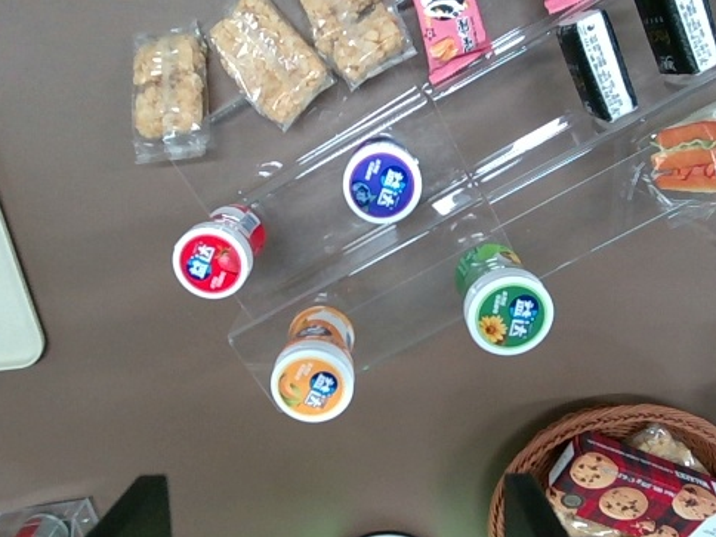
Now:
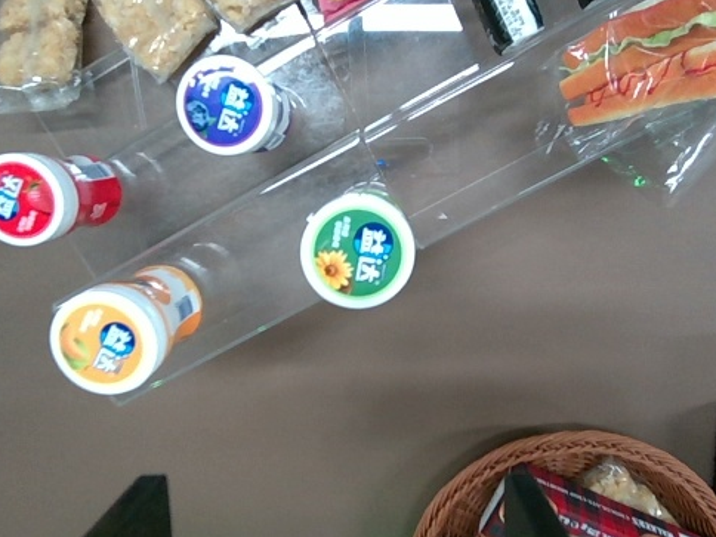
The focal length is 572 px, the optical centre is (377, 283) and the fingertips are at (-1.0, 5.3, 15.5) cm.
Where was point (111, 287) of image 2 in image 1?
[314, 344]
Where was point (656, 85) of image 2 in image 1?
out of view
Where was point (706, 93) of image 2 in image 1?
out of view
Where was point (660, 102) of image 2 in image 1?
out of view
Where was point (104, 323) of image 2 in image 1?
[313, 372]
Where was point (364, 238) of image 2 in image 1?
[517, 306]
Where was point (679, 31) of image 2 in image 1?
out of view
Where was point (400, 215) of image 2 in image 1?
[545, 289]
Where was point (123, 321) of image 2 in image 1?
[328, 371]
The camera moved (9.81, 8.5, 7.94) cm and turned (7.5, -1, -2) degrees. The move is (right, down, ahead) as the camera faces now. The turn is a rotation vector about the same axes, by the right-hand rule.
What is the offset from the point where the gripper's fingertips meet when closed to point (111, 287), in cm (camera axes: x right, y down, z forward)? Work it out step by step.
Match in image 1: (314, 344)
Lens distortion: small
Corrected for the turn = (314, 344) rotated by (-7.5, 1, 2) degrees = (319, 419)
Disparity in x = 319 − 111 = 208 px
Pixels from centre = 319 − 377 = -58 px
Depth = (focal length × move right − pixels from centre × move ahead) ÷ disparity = (572 × 9.81 − (-58) × 7.94) ÷ 208 = (5611.32 − (-460.52)) ÷ 208 = 6071.84 ÷ 208 = 29.2 cm
Right of the camera = (x − centre x) × depth ÷ focal length = (111 − 377) × 29.2 ÷ 572 = -13.6 cm
Down from the camera = (y − centre y) × depth ÷ focal length = (287 − 283) × 29.2 ÷ 572 = 0.2 cm
Offset = (right, down, depth) − fingertips = (-13.6, 0.2, 29.2) − (-1.0, 5.3, 15.5) = (-12.6, -5.1, 13.7) cm
Is that point where the fingertips would close? no
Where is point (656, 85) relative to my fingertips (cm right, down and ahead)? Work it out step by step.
Match in image 1: out of view, so can't triangulate
Depth by eye ≈ 27.3 cm
Right of the camera ≈ 13.4 cm
Down from the camera ≈ -9.6 cm
Offset = (right, down, depth) − fingertips = (13.4, -9.6, 27.3) − (-1.0, 5.3, 15.5) = (14.4, -14.9, 11.8) cm
Is that point where the fingertips would close? no
